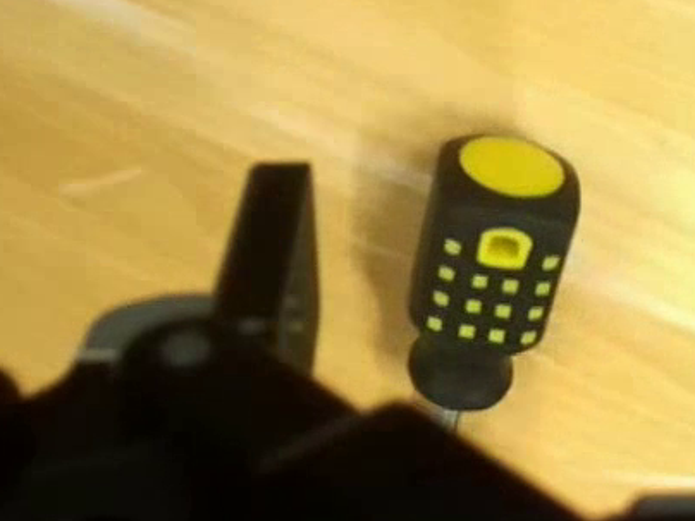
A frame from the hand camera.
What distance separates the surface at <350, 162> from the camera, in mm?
315

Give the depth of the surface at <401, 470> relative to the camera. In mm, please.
88

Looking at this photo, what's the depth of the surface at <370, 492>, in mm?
86

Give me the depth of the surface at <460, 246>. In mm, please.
287

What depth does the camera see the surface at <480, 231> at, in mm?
284

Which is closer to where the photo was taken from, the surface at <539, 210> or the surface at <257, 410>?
surface at <257, 410>

